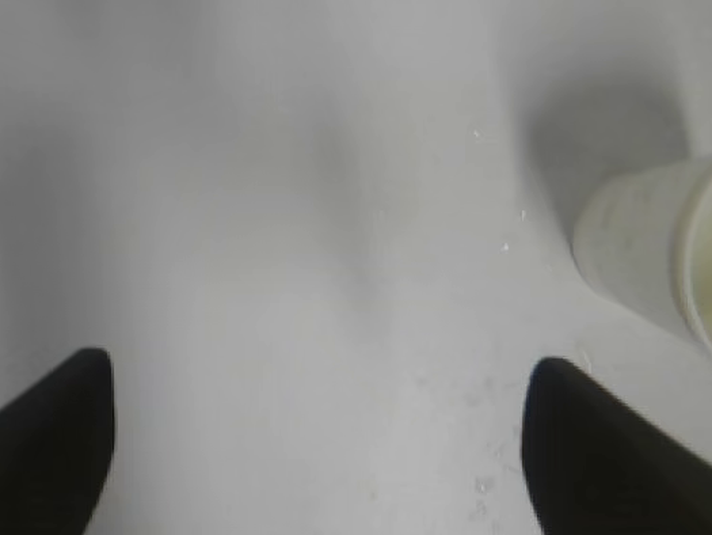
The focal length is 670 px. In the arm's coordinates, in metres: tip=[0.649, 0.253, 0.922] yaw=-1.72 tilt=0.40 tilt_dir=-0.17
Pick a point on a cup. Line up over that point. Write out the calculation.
Cup: at (661, 232)
Spot straight below the gripper: (316, 302)
Gap right in the picture ≈ 0.098 m
Gap up in the picture ≈ 0.028 m
Picture right, in the arm's axes = (cos(yaw), sin(yaw)) = (cos(-1.72), sin(-1.72)) = (-0.149, -0.989)
Picture up, in the arm's axes = (-sin(yaw), cos(yaw)) = (0.989, -0.149)
Move = gap right · picture right + gap up · picture up = 0.098 · (-0.149, -0.989) + 0.028 · (0.989, -0.149) = (0.013, -0.101) m
Target = tip + move = (0.649, 0.253) + (0.013, -0.101) = (0.662, 0.152) m
Distance to move = √(0.013² + (-0.101)²) = 0.102 m
Already lined up (within 0.02 m)? 0.102 ≥ 0.02, so no
